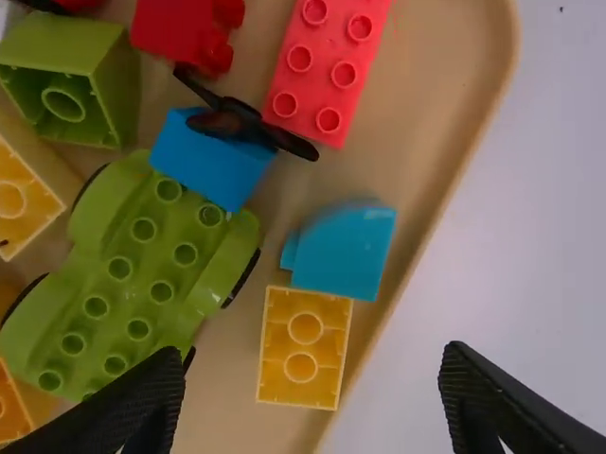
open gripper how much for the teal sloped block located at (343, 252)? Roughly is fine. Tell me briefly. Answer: Around 0.04 metres across.
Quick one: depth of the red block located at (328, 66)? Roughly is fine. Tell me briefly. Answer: Its depth is about 0.13 metres.
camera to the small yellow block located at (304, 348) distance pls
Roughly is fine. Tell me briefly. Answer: The small yellow block located at (304, 348) sits about 0.14 metres away.
